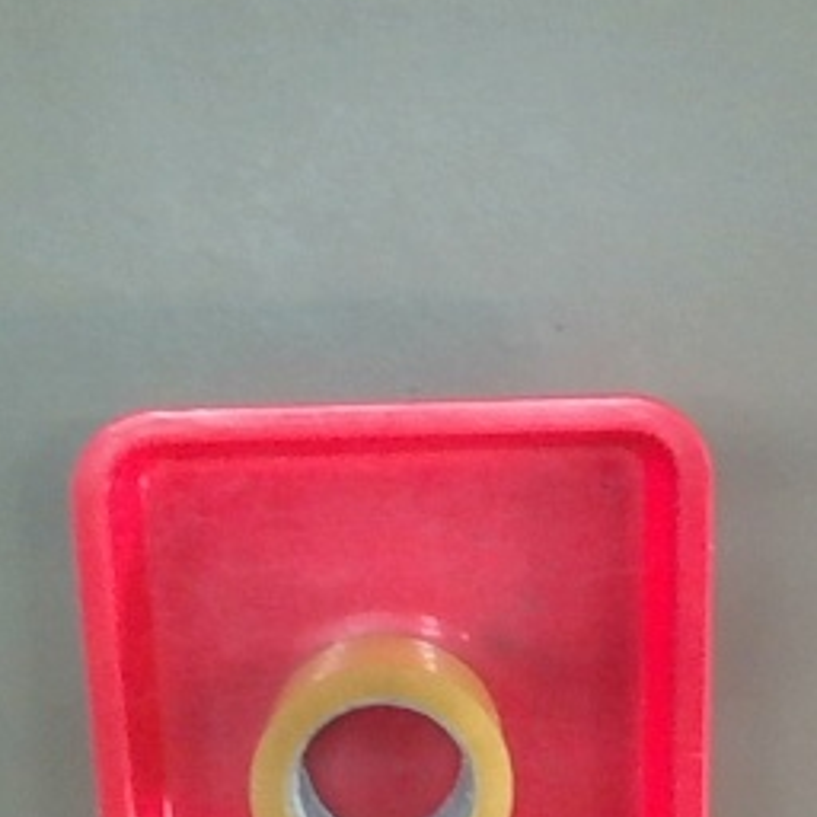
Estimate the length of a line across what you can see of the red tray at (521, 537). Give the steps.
True size ≈ 26.2 cm
Edges: (102, 774), (704, 756)
Size in the image = sqrt((704 - 102)^2 + (774 - 756)^2) = 602 px
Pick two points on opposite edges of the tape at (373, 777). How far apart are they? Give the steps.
True size ≈ 10.9 cm
Edges: (250, 777), (512, 777)
Size in the image = 512 - 250 = 262 px
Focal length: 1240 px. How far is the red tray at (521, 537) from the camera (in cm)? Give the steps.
Depth = focal length * true size / size in the image = 1240 * 26.2 / 602 = 54.0 cm
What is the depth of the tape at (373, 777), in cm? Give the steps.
Depth = focal length * true size / size in the image = 1240 * 10.9 / 262 = 51.6 cm
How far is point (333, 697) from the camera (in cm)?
51.0
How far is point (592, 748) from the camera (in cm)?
56.6
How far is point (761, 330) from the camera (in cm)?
53.1
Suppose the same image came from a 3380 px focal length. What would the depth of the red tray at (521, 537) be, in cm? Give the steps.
Depth = focal length * true size / size in the image = 3380 * 26.2 / 602 = 147.1 cm
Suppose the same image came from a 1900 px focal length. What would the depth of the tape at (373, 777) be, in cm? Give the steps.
Depth = focal length * true size / size in the image = 1900 * 10.9 / 262 = 79.0 cm
